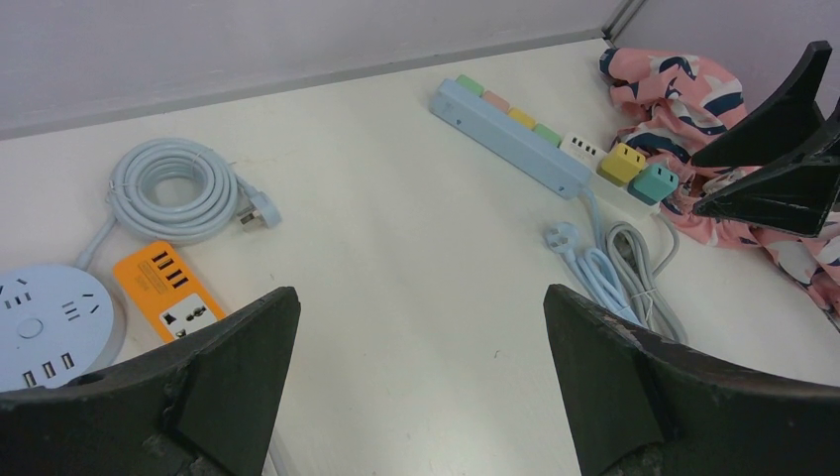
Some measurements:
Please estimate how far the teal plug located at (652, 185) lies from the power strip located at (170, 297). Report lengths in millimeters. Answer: approximately 550 mm
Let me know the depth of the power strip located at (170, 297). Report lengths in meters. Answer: approximately 0.361 m
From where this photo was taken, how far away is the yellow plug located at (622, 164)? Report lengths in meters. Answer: approximately 0.540 m
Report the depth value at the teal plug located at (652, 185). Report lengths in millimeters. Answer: approximately 545 mm
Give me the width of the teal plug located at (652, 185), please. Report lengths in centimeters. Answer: approximately 5.1 cm
